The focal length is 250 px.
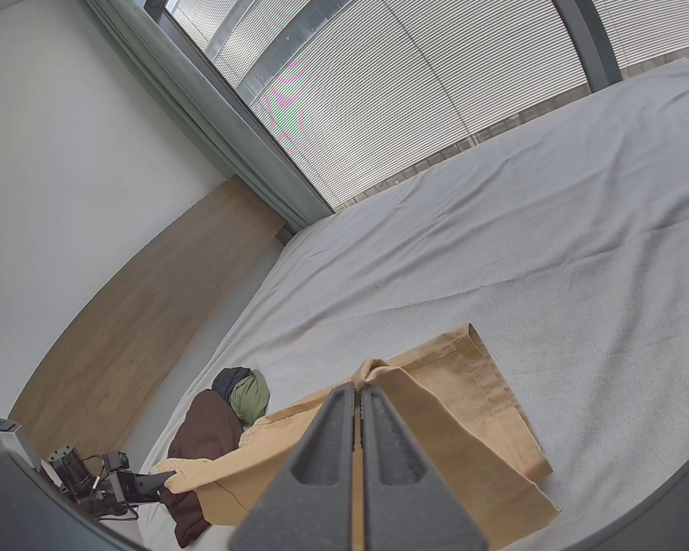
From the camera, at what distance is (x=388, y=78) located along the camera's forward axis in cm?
81.2

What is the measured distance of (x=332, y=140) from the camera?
41.91 inches

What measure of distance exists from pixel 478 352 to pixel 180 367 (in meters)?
1.028

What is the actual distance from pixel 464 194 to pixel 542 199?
8.82 inches

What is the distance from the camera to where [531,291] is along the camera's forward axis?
303 mm

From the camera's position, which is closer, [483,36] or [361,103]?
[483,36]

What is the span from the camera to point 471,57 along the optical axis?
0.655m

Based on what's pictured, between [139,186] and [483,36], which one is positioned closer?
[483,36]

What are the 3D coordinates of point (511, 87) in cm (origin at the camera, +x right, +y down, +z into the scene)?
(62.1, -69.0, 67.4)

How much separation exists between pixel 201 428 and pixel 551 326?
689 millimetres

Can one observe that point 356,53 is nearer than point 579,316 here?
No

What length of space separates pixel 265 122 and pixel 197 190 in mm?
490

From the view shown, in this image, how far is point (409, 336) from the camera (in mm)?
403

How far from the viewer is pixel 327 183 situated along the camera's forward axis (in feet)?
4.011

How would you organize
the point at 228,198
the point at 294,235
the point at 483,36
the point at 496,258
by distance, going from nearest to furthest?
the point at 496,258 < the point at 483,36 < the point at 228,198 < the point at 294,235

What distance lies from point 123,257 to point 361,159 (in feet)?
3.664

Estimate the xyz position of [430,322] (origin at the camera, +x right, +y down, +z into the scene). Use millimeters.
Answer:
(138, 77, 393)

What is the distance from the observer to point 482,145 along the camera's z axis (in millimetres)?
727

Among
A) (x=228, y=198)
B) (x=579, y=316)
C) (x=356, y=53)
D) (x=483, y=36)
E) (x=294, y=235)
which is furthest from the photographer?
(x=294, y=235)

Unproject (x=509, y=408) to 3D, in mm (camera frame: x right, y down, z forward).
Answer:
(175, 147, 226)

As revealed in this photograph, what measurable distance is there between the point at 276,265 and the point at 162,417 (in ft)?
2.691

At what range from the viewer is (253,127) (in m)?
1.089

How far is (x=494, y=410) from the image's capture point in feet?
0.776
